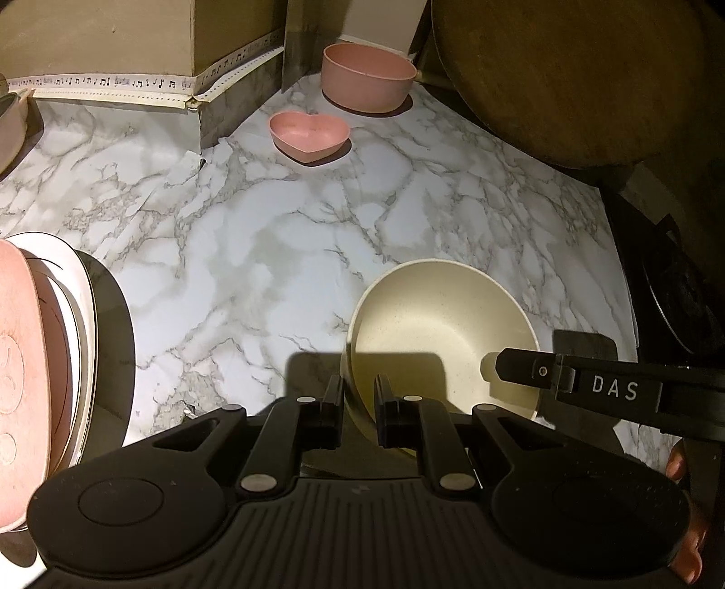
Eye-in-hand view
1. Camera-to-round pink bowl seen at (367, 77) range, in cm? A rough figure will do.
approximately 29 centimeters
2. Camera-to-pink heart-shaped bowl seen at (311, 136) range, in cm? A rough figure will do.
approximately 30 centimeters
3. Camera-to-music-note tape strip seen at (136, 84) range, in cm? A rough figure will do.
approximately 21 centimeters
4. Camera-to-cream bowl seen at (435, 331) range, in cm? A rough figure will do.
approximately 20 centimeters
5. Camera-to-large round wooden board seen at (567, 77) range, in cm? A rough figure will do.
approximately 28 centimeters
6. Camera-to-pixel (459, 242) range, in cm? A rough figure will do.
approximately 28 centimeters
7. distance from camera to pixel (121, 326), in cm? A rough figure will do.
approximately 18 centimeters
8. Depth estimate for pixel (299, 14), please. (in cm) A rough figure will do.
approximately 27 centimeters
